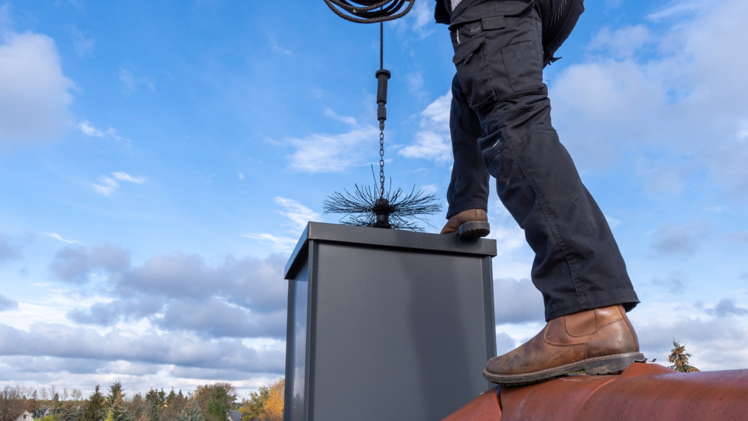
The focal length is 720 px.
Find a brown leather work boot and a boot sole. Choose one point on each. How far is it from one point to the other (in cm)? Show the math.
Brown leather work boot: at (570, 349), depth: about 135.9 cm
Boot sole: at (567, 368), depth: about 134.9 cm
Difference in the image plane: about 3.6 cm
Depth difference = 135.9 - 134.9 = 1.0 cm
Distance = sqrt(difference in the image plane^2 + depth difference^2) = sqrt(3.6^2 + 1.0^2) = 3.7 cm
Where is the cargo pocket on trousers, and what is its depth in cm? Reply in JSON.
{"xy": [473, 71], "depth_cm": 161.3}
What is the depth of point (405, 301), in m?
2.080
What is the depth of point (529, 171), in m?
1.474
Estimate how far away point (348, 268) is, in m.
2.065
